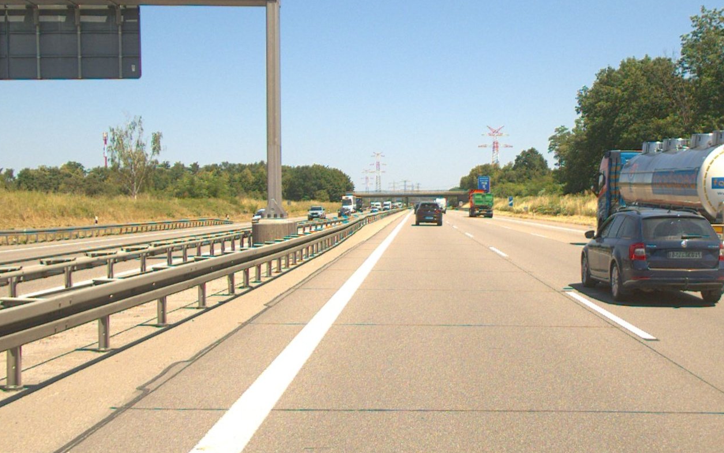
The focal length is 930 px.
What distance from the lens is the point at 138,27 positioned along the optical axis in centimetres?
2842

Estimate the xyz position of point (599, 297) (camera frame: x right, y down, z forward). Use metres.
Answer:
(4.01, 1.15, 15.54)

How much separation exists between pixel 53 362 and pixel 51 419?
105 inches

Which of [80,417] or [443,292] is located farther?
[443,292]

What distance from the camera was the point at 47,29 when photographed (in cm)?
2853

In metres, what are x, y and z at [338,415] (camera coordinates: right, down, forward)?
(-0.17, 1.31, 6.91)

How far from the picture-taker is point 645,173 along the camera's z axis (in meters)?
31.3

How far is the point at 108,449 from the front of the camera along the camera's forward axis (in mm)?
5972

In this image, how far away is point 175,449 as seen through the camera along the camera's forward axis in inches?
235

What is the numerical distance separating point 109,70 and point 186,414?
23.2 metres

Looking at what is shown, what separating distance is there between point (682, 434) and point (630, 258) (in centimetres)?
772

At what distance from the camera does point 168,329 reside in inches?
453

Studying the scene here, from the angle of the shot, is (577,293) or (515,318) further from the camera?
(577,293)

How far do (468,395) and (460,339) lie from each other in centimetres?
307

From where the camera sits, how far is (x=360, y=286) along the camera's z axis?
1745 cm

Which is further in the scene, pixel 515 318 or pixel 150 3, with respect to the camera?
pixel 150 3

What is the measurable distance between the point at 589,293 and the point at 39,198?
194ft

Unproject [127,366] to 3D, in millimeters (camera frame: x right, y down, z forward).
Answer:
(-2180, 1241, 8969)

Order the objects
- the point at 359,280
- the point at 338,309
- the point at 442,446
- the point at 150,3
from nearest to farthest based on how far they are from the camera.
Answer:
the point at 442,446
the point at 338,309
the point at 359,280
the point at 150,3

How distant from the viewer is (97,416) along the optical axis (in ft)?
22.4

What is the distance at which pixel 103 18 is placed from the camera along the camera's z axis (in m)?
28.5

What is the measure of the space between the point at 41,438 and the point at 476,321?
7.02m

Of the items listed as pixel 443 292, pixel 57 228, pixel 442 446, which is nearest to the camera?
pixel 442 446
